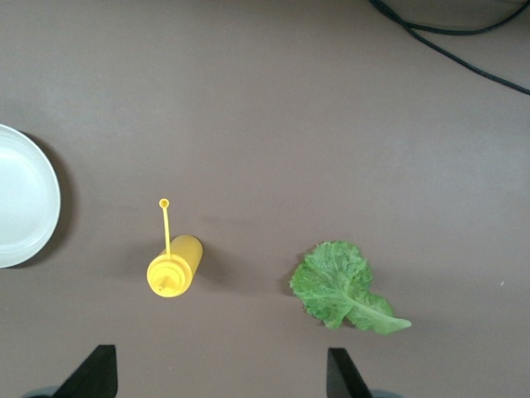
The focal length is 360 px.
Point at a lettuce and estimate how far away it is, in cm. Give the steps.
Pixel: (332, 279)
Endpoints: (312, 251), (367, 329)
Apparent span = √((367 − 312)² + (329 − 251)²) = 95 px
Real span ≈ 13.4 cm
Distance from the camera = focal length × real span ÷ apparent span = 360 × 13.4 ÷ 95 = 50.8 cm
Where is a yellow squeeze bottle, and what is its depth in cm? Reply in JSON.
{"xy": [170, 271], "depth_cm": 36.6}
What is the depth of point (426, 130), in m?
0.495
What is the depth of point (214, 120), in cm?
49.4
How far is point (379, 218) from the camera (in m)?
0.511
